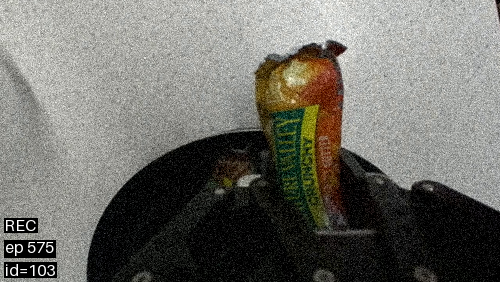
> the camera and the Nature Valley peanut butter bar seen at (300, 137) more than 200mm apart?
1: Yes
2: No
2
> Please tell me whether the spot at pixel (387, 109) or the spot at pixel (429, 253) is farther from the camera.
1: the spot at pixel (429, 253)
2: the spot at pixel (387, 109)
2
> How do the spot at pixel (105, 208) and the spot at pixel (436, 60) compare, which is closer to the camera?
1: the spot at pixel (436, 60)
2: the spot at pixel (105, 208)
1
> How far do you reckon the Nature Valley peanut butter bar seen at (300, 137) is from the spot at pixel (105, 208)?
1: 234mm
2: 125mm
1
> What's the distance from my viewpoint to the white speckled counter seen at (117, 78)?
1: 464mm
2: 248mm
2
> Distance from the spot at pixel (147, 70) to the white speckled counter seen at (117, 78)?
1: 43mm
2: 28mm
2
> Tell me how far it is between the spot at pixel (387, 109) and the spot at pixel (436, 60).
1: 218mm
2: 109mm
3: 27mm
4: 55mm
4
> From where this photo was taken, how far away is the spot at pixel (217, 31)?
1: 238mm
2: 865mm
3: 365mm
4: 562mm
1
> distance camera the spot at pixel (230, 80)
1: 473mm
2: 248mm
2
